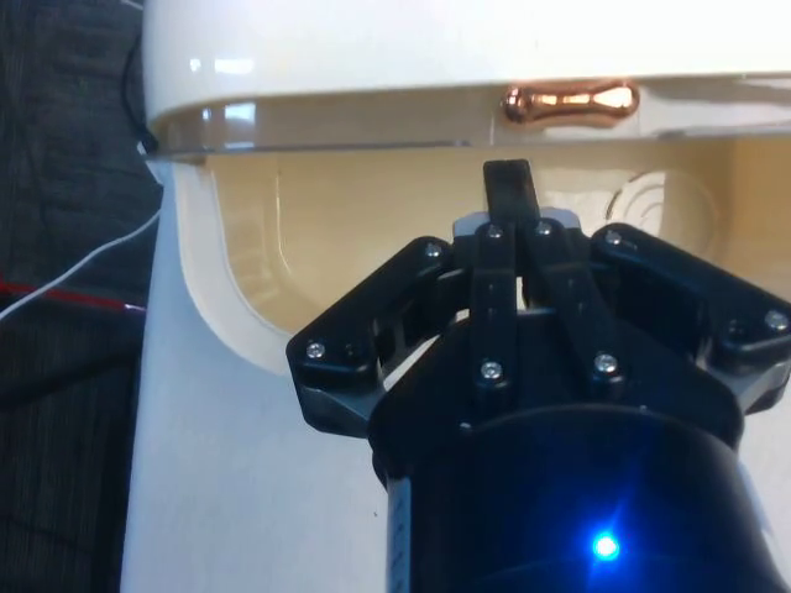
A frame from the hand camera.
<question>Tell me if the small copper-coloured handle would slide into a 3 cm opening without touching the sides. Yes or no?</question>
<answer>yes</answer>
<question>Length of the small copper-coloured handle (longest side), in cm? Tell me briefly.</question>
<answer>Lengthwise, the small copper-coloured handle comes in at around 4.3 cm.</answer>
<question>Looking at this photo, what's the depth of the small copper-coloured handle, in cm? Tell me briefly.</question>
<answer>Looking through the camera, the small copper-coloured handle is about 24.2 cm away.</answer>
